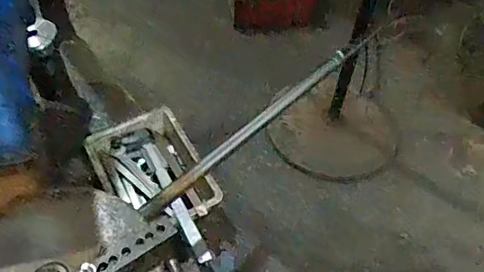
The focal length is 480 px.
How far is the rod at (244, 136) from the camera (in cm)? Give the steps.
Edges: (142, 216), (343, 51)
Physical size ≈ 31.0 cm
Size in pixels = √((343 − 142)² + (216 − 51)²) = 260 px
Depth = focal length × physical size ÷ size in pixels = 480 × 31.0 ÷ 260 = 57.2 cm
